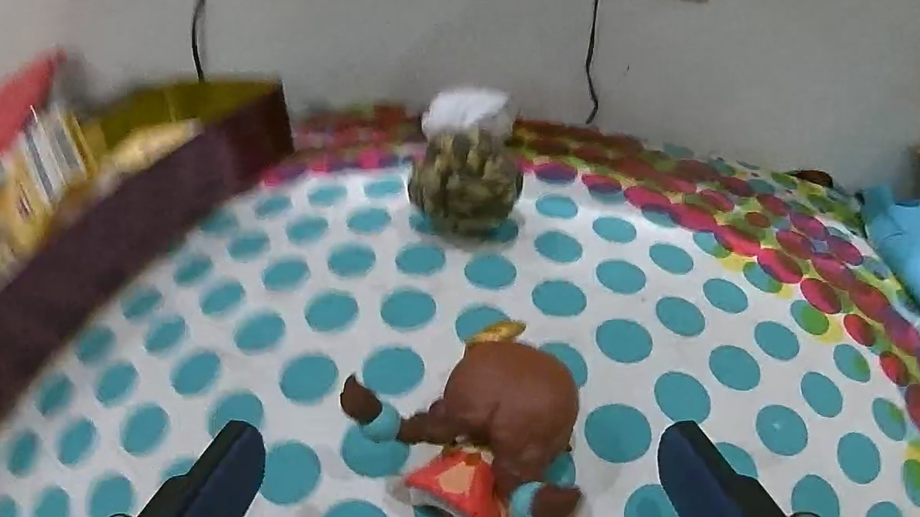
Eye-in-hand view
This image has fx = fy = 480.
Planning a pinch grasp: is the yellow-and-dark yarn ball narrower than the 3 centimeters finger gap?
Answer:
No
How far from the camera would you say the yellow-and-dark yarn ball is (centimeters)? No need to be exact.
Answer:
21 centimeters
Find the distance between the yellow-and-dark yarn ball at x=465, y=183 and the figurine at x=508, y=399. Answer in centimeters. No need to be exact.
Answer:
11 centimeters
